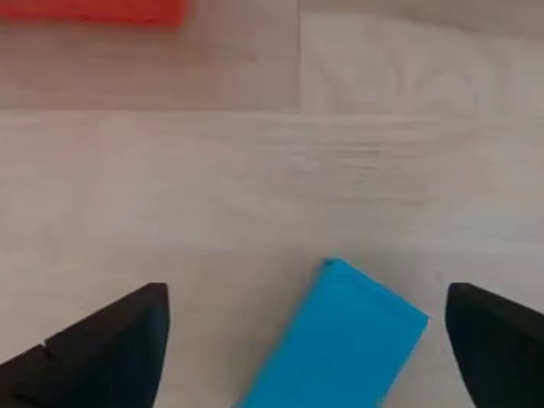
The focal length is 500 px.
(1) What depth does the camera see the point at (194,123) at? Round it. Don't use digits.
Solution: Six inches.
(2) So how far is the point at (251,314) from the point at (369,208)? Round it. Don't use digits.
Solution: Two inches.
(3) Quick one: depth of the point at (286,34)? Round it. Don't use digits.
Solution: Seven inches.
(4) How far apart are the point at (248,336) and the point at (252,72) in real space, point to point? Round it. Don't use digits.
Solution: Three inches.
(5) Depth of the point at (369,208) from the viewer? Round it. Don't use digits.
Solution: Seven inches.
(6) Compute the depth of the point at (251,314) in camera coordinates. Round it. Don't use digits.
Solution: Six inches.
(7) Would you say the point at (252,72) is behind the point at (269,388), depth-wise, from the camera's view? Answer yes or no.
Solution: Yes.
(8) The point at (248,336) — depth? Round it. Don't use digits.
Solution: Six inches.
